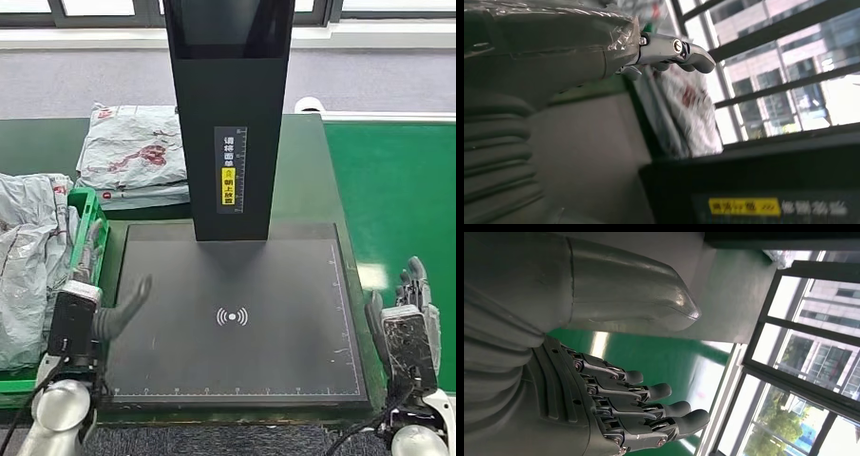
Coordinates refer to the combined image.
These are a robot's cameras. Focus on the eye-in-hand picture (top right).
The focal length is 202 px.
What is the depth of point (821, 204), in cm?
24.8
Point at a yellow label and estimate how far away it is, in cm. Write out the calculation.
Position in the image: (744, 205)
Edges: (709, 206), (779, 206)
Size in the image = 779 - 709 = 70 px
True size ~ 10.2 cm
Depth = focal length * true size / size in the image = 202 * 10.2 / 70 = 29.4 cm
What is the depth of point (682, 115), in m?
0.483
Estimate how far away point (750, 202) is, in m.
0.292
